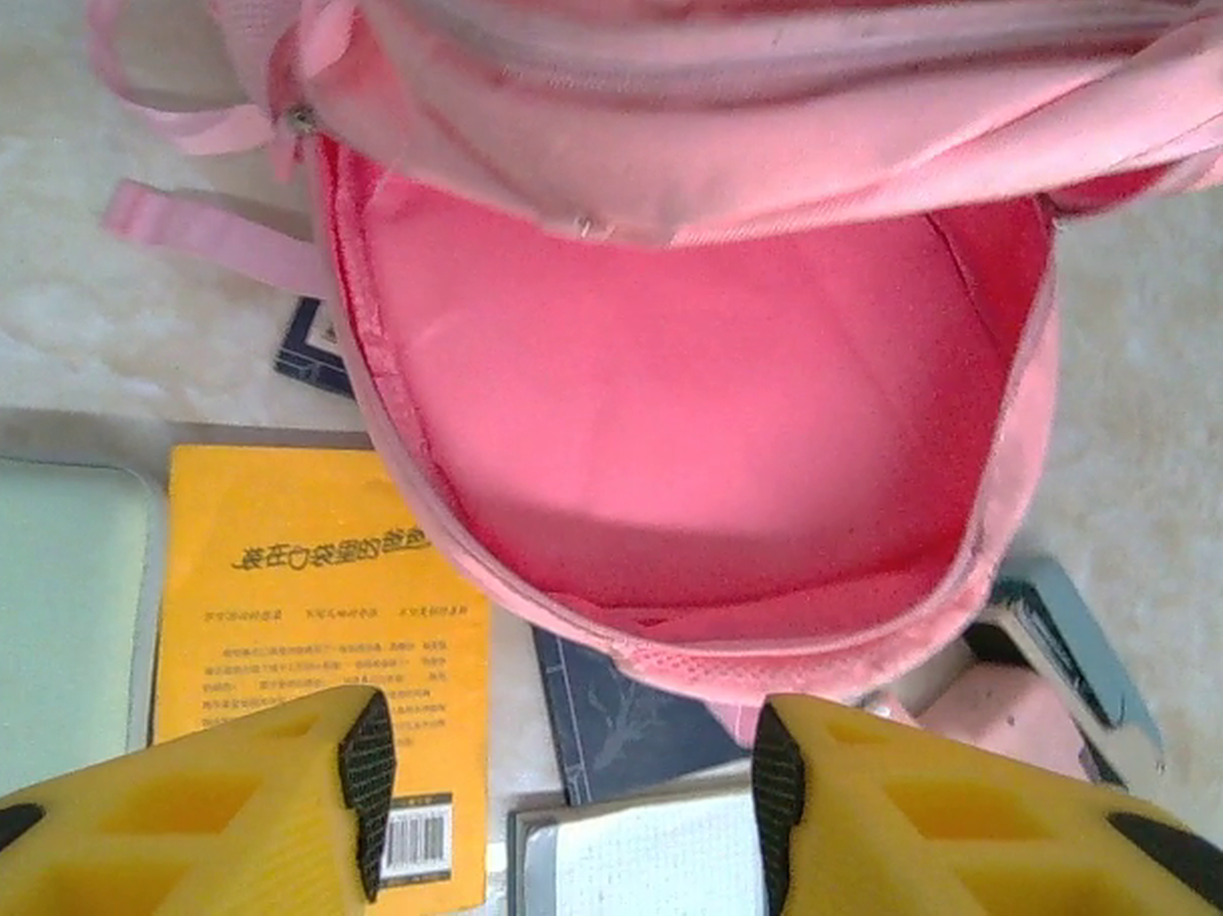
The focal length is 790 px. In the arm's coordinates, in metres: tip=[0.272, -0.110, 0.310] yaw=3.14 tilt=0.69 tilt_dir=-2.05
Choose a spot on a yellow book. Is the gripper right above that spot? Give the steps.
Yellow book: at (306, 583)
Going straight down, the gripper lands at: (351, 603)
Offset right in the image ≈ -0.019 m
Offset up in the image ≈ 0.009 m
Image right, in the arm's axes = (cos(yaw), sin(yaw)) = (cos(3.14), sin(3.14)) = (-1.000, 0.002)
Image up, in the arm's axes = (-sin(yaw), cos(yaw)) = (-0.002, -1.000)
Move = offset right × image right + offset up × image up = -0.019 × (-1.000, 0.002) + 0.009 × (-0.002, -1.000) = (0.019, -0.009) m
New position = tip + move = (0.272, -0.110) + (0.019, -0.009) = (0.291, -0.119) m
Length of the move = √(0.019² + (-0.009)²) = 0.021 m
Lined up (within 0.02 m)? 0.021 ≥ 0.02, so no
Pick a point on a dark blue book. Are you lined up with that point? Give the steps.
Dark blue book: at (627, 736)
Going straight down, the gripper lands at: (351, 603)
Offset right in the image ≈ 0.136 m
Offset up in the image ≈ -0.068 m
Image right, in the arm's axes = (cos(yaw), sin(yaw)) = (cos(3.14), sin(3.14)) = (-1.000, 0.002)
Image up, in the arm's axes = (-sin(yaw), cos(yaw)) = (-0.002, -1.000)
Move = offset right × image right + offset up × image up = 0.136 × (-1.000, 0.002) + (-0.068) × (-0.002, -1.000) = (-0.136, 0.068) m
New position = tip + move = (0.272, -0.110) + (-0.136, 0.068) = (0.136, -0.042) m
Length of the move = √((-0.136)² + 0.068²) = 0.152 m
Lined up (within 0.02 m)? 0.152 ≥ 0.02, so no
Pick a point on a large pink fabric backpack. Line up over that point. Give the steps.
Large pink fabric backpack: at (681, 268)
Going straight down, the gripper lands at: (351, 603)
Offset right in the image ≈ 0.122 m
Offset up in the image ≈ 0.141 m
Image right, in the arm's axes = (cos(yaw), sin(yaw)) = (cos(3.14), sin(3.14)) = (-1.000, 0.002)
Image up, in the arm's axes = (-sin(yaw), cos(yaw)) = (-0.002, -1.000)
Move = offset right × image right + offset up × image up = 0.122 × (-1.000, 0.002) + 0.141 × (-0.002, -1.000) = (-0.122, -0.141) m
New position = tip + move = (0.272, -0.110) + (-0.122, -0.141) = (0.150, -0.251) m
Length of the move = √((-0.122)² + (-0.141)²) = 0.186 m
Lined up to begin with (within 0.02 m)? 0.186 ≥ 0.02, so no
